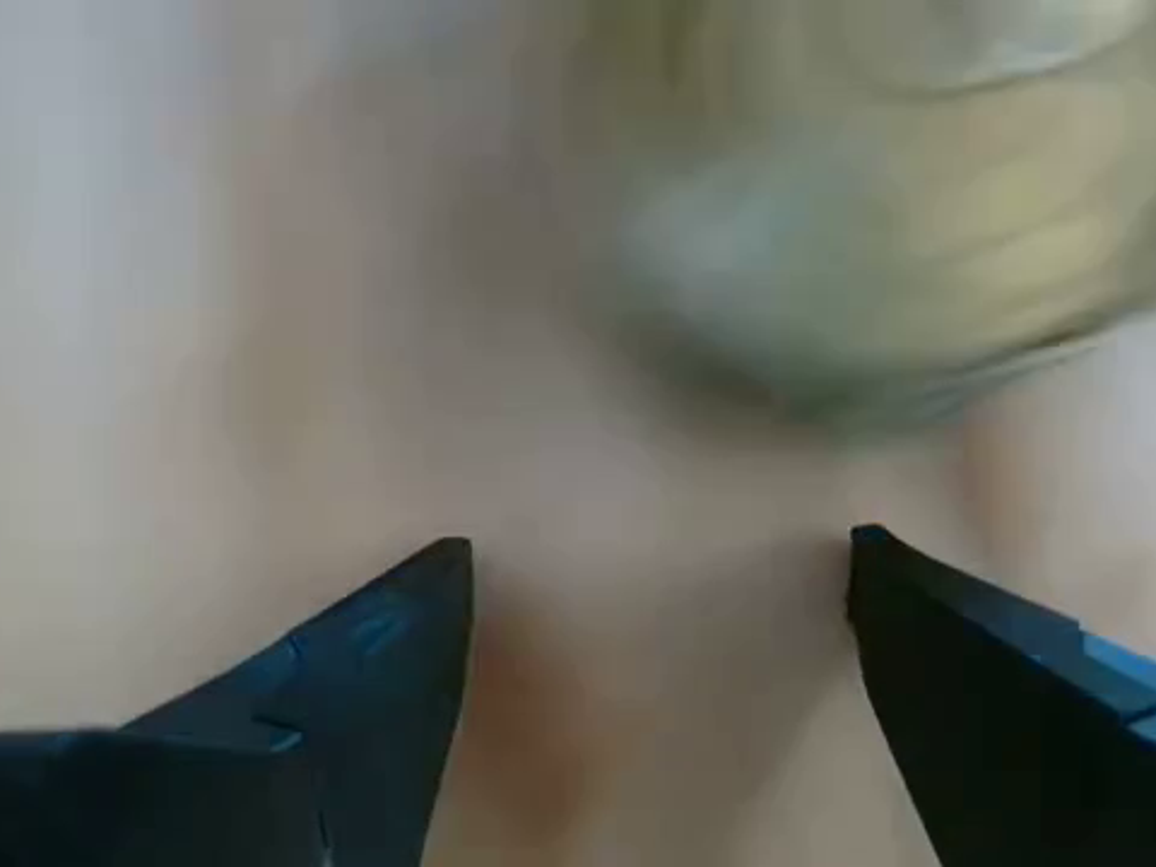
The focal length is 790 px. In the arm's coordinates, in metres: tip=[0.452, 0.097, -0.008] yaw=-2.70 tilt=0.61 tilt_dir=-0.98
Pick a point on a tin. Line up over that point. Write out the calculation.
Tin: pixel (940, 196)
Going straight down, the gripper lands at: (670, 570)
Error right in the image ≈ 0.041 m
Error up in the image ≈ 0.054 m
Image right, in the arm's axes = (cos(yaw), sin(yaw)) = (cos(-2.70), sin(-2.70)) = (-0.904, -0.427)
Image up, in the arm's axes = (-sin(yaw), cos(yaw)) = (0.427, -0.904)
Move = error right * image right + error up * image up = 0.041 * (-0.904, -0.427) + 0.054 * (0.427, -0.904) = (-0.014, -0.066) m
New position = tip + move = (0.452, 0.097) + (-0.014, -0.066) = (0.438, 0.031) m
Distance to move = sqrt((-0.014)^2 + (-0.066)^2) = 0.067 m
Already lined up (within 0.02 m)? 0.067 >= 0.02, so no
